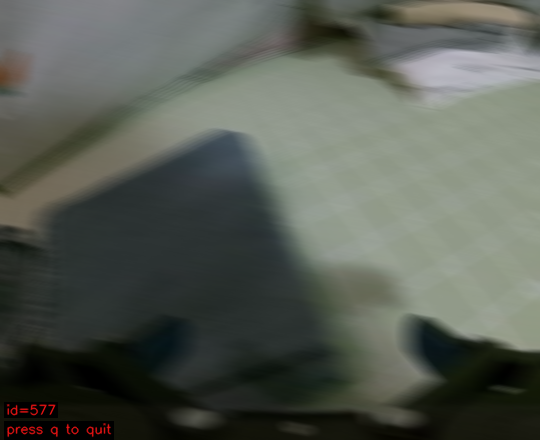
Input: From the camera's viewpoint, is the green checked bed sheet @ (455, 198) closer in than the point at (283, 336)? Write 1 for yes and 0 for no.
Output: 0
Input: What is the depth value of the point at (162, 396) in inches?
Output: 2.4 inches
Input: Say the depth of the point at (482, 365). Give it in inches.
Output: 2.6 inches
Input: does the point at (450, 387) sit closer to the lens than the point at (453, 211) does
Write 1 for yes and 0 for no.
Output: 1
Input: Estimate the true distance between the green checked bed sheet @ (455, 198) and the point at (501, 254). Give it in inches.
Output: 2.4 inches
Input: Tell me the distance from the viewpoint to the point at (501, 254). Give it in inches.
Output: 8.0 inches
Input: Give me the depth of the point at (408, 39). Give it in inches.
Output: 13.9 inches
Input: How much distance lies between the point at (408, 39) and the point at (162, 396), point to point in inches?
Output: 16.9 inches
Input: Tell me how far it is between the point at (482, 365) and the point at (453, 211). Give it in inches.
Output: 7.8 inches
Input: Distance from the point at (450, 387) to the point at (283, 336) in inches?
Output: 5.1 inches
